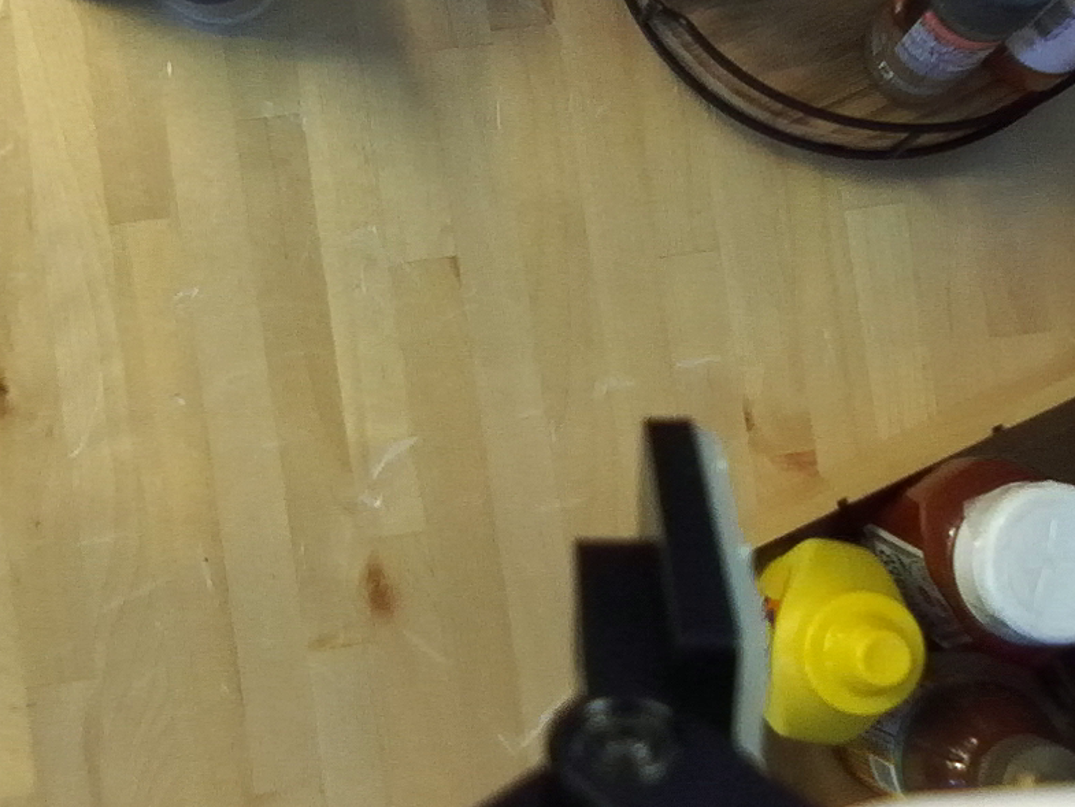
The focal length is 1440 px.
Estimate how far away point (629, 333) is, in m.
0.61
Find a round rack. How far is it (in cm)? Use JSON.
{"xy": [752, 25], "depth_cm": 59.7}
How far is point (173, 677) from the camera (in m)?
0.59
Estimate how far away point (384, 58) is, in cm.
60.9
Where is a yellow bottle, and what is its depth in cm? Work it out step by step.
Position in the image: (844, 652)
Edge pixels: (838, 541), (848, 740)
Apparent span = sqrt((848 - 838)^2 + (740 - 541)^2) = 199 px
Real span ≈ 6.7 cm
Depth = focal length * real span / apparent span = 1440 * 6.7 / 199 = 48.5 cm
